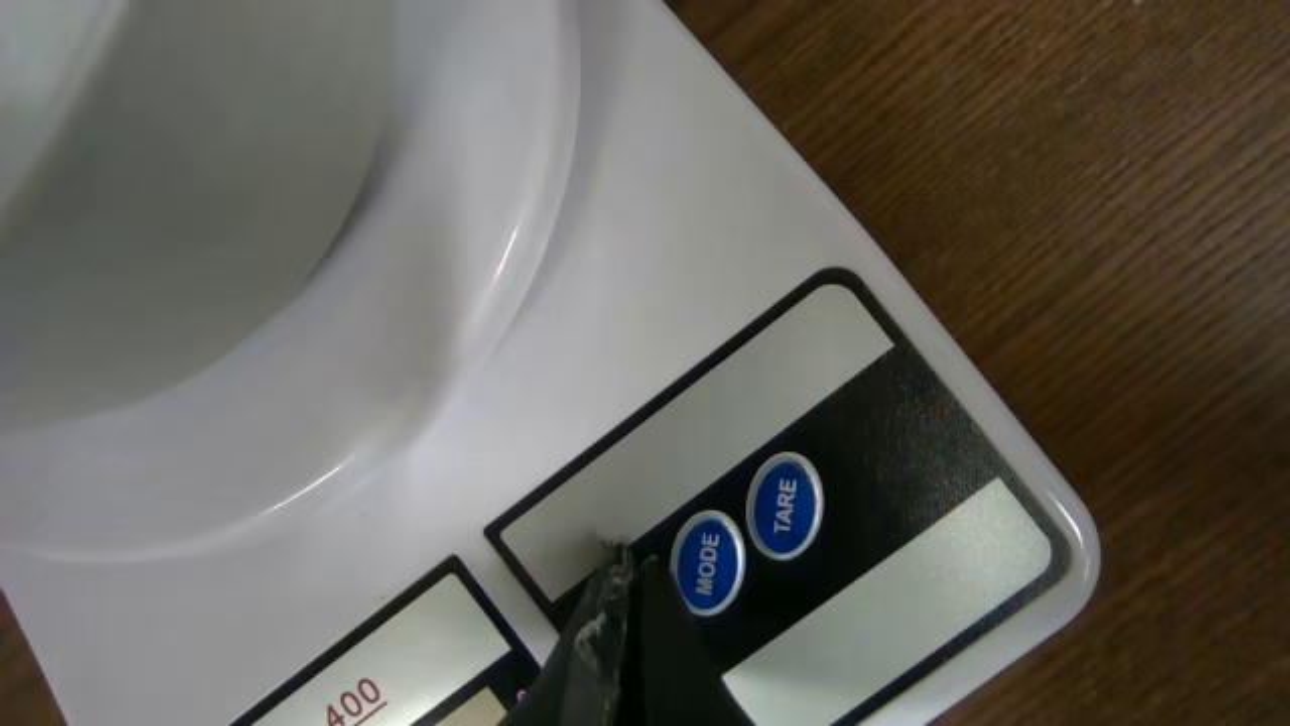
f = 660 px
Not the length, the width: how wide is the TARE button at (787, 495)? In centimetres, please. Just the number.
1.1
How much jaw opening does the blue MODE button at (706, 547) require? In centimetres, please. Just the number.
1.1
Longest visible extent of the blue MODE button at (706, 547)? In centimetres, please. Just the number.
1.6
